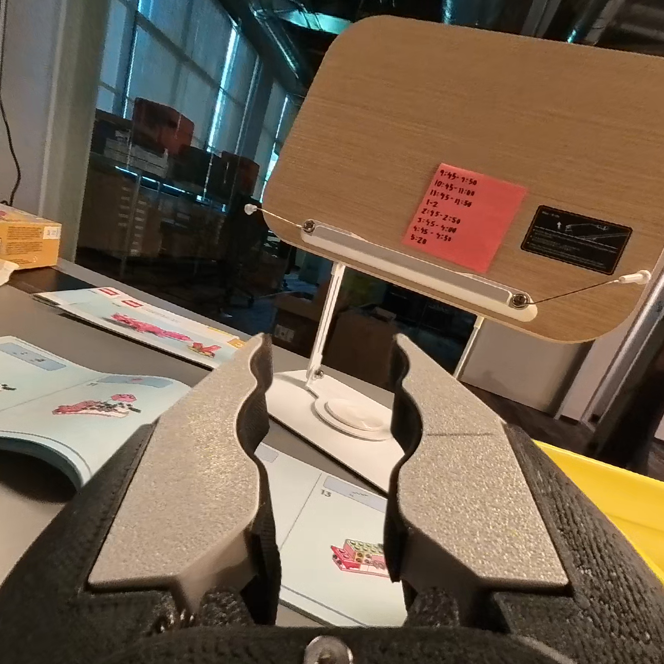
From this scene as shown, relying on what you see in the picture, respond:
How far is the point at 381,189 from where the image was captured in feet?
1.296

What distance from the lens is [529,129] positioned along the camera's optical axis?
367 millimetres

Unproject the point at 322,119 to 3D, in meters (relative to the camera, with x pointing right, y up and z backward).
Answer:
(-0.008, 0.203, -0.431)

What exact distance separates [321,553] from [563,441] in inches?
135.06

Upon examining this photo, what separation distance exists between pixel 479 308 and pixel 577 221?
3.99 inches

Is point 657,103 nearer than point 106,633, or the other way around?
point 106,633

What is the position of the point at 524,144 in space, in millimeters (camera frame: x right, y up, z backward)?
(162, 153, -366)

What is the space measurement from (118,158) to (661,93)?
398.3 cm

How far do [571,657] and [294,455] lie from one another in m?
0.280

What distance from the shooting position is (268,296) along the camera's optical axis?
15.020ft

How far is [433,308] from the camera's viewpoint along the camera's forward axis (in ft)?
14.530

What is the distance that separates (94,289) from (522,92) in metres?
0.519

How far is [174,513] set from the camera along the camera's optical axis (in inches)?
2.77

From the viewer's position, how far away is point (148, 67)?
425.4cm

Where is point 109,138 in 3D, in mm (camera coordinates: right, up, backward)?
(-1770, 1502, -3498)

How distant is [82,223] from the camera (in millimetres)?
3540

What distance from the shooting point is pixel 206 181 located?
4.538 m

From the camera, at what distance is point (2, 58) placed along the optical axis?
9.672ft

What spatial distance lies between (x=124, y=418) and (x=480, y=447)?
0.230 meters
